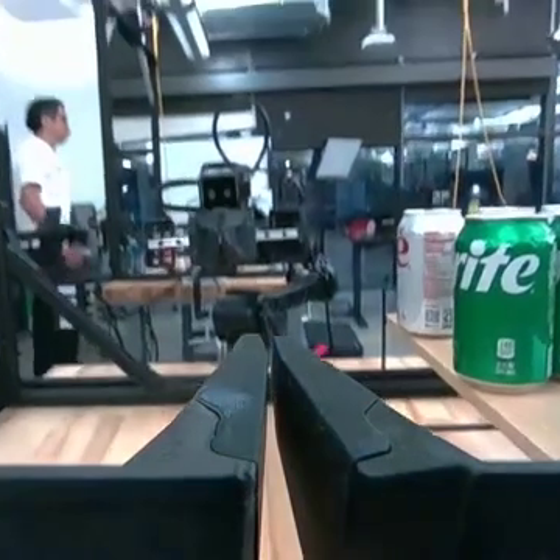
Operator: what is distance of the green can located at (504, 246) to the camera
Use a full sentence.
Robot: The estimated depth of the green can located at (504, 246) from the camera is 33.2 cm.
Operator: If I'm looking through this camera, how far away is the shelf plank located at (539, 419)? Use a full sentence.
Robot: The distance between the lens and the shelf plank located at (539, 419) is 30.3 cm.
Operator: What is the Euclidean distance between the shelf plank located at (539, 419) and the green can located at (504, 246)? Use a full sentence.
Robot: The direct distance between the shelf plank located at (539, 419) and the green can located at (504, 246) works out to 11.0 cm.
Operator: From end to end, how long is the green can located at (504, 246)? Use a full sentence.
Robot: The overall length of the green can located at (504, 246) works out to 11.9 cm.
